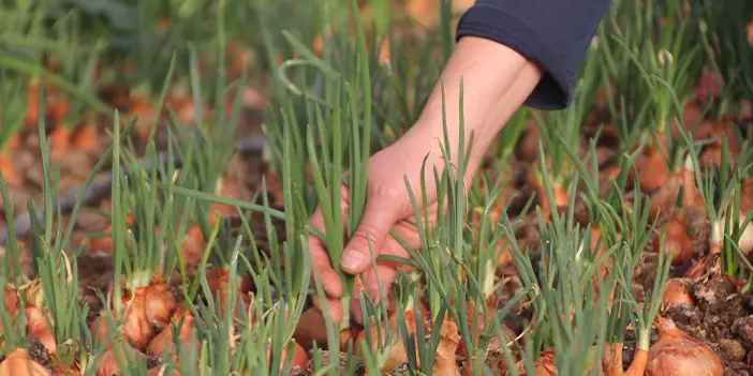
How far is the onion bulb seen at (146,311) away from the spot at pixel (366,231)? I'd say 16.3cm.
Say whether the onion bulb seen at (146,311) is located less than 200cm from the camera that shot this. Yes.
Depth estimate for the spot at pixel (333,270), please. Looks like 109.5cm.
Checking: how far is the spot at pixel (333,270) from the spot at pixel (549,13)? 24.2cm
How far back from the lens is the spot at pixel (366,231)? Somewhere near 107.5cm.
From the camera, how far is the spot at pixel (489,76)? Around 113.7cm.
